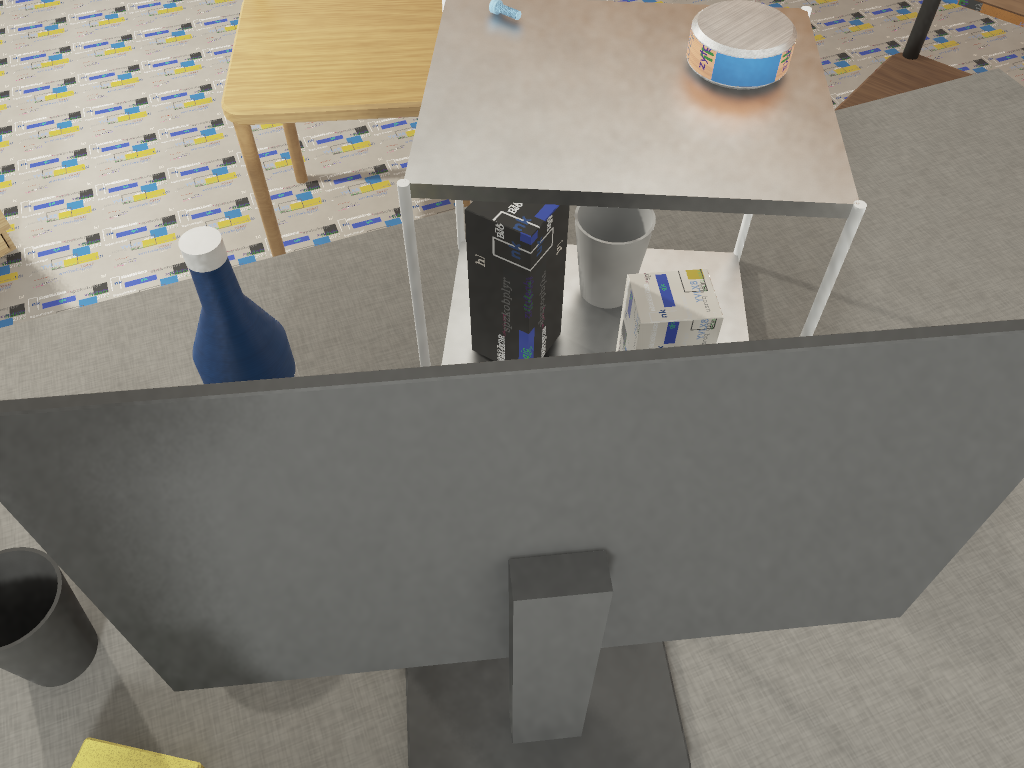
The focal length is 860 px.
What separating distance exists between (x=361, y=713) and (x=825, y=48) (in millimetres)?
2346

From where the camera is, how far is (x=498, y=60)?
72.8 cm

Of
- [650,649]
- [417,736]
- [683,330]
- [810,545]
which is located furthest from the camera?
[683,330]

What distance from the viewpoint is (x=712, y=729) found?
0.695 meters

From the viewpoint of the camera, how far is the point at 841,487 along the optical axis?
459mm

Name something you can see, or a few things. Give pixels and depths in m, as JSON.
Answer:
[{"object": "bolt", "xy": [503, 9], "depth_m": 0.764}]

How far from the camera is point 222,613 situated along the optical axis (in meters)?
0.501

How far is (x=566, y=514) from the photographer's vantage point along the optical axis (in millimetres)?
451

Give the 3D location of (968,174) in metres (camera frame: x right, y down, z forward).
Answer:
(0.602, -0.276, 1.132)

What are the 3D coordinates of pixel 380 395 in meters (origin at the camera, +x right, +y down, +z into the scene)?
(-0.054, 0.005, 0.355)

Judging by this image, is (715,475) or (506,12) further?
(506,12)

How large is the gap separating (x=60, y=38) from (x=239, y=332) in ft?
7.550

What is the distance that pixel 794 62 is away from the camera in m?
0.727

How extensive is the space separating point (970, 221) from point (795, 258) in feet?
0.795

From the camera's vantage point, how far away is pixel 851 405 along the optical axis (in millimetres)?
398

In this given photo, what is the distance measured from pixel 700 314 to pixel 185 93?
1.962 metres

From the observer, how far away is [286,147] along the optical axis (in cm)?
214.7

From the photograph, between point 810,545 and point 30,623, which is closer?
point 810,545
